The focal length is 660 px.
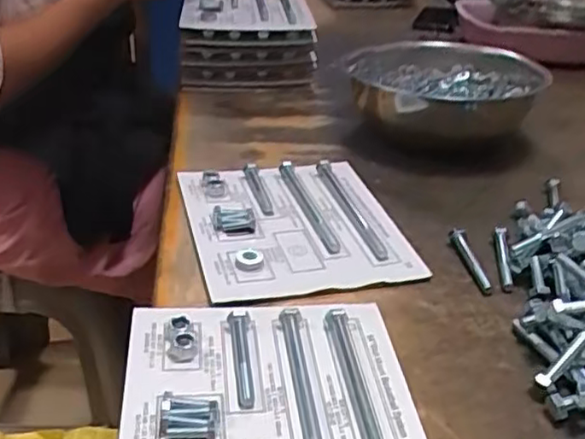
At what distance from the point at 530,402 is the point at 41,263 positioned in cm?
72.1

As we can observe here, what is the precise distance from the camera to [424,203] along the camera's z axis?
2.373 feet

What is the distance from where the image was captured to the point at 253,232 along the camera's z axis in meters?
0.622

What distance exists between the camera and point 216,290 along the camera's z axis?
0.549 meters

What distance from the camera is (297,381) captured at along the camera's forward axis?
46.0 cm

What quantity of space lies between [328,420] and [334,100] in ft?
2.250

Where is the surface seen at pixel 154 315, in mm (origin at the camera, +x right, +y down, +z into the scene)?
(-106, 74, 508)

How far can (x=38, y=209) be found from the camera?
908mm

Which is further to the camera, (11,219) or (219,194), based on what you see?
(11,219)

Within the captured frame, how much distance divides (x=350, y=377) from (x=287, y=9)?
34.93 inches

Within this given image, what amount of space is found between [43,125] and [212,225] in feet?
1.565

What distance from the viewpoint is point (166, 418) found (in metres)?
0.420

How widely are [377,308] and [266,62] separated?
581 millimetres

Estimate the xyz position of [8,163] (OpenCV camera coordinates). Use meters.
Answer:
(-0.382, -0.075, 0.885)

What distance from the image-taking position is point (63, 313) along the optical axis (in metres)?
1.006

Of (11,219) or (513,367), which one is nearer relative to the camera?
(513,367)

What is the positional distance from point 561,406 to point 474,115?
0.438 meters

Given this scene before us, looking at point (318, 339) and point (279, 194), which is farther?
point (279, 194)

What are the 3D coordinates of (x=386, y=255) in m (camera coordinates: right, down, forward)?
(0.085, 0.033, 0.605)

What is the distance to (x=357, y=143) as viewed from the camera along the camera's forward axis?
32.77 inches

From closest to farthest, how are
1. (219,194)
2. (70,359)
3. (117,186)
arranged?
(219,194) < (117,186) < (70,359)

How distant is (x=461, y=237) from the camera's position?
0.616m

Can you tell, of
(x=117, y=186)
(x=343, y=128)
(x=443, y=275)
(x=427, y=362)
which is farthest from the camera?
(x=117, y=186)
